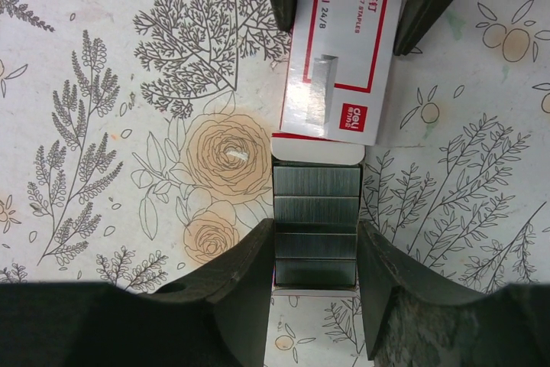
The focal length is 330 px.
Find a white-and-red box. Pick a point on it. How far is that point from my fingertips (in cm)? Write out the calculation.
Where the fingertips would meet: pixel (316, 228), depth ≈ 14.9 cm
White-and-red box: pixel (344, 28), depth ≈ 12.2 cm
Forward = object depth - fingertip depth = 12.2 - 14.9 = -2.7 cm
Right of the fingertips ≈ 1.1 cm
Down from the fingertips ≈ -7.7 cm
Total distance = √(forward² + right² + down²) = √((-2.7)² + 1.1² + (-7.7)²) = 8.2 cm
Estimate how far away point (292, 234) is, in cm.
14.5
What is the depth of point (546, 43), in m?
0.134
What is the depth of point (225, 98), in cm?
13.9
